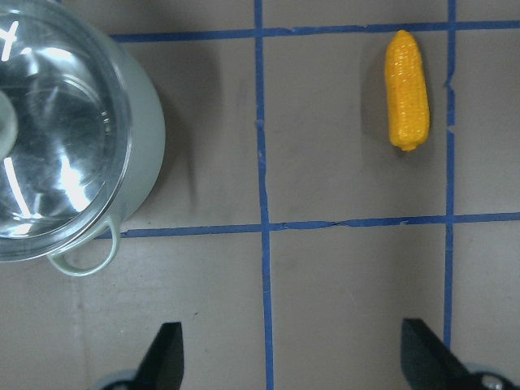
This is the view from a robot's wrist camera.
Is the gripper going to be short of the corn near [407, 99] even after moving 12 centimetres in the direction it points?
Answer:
Yes
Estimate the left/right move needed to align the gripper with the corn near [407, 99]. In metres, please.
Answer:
0.153 metres to the right
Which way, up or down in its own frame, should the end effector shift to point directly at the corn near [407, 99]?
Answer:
Up
